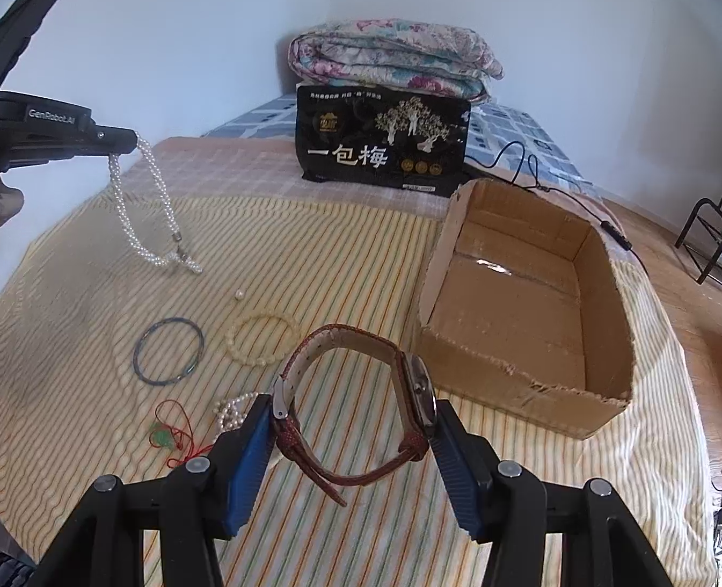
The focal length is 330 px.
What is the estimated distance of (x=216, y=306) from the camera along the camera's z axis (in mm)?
280

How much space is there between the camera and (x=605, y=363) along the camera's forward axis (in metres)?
0.213

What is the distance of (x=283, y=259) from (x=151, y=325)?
0.484 feet

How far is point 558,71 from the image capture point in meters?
1.090

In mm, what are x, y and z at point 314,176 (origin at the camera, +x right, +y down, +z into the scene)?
(-68, -176, 472)

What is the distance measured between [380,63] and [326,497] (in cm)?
120.9

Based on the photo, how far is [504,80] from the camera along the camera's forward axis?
4.015ft

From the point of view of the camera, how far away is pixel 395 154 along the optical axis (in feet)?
1.390

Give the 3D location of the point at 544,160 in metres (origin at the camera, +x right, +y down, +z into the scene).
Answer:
(0.484, -0.357, 0.725)

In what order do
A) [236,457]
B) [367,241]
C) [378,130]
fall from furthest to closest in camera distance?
[378,130], [367,241], [236,457]

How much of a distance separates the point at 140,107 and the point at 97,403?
2.031ft

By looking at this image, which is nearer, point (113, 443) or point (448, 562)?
point (448, 562)

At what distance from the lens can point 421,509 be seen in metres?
0.168

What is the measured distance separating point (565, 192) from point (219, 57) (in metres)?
0.907

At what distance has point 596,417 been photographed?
168mm

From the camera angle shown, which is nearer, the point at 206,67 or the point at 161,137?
the point at 161,137

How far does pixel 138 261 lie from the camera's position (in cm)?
31.9

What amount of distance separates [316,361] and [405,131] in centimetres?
32.5

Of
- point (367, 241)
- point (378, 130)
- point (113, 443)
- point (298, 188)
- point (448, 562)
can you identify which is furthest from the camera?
point (298, 188)

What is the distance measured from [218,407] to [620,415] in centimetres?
33.6

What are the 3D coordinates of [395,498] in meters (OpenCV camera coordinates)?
(0.022, 0.126, 0.174)

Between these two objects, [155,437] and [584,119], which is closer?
[155,437]

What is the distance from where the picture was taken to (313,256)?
335 millimetres
